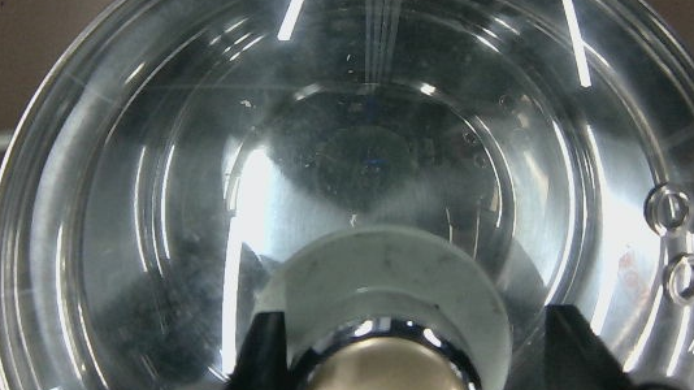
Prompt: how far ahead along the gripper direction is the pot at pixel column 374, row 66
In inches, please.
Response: 3.1in

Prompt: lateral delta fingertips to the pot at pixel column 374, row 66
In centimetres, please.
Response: 1.1cm left

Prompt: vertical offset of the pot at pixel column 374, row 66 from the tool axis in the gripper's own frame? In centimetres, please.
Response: 7.1cm up

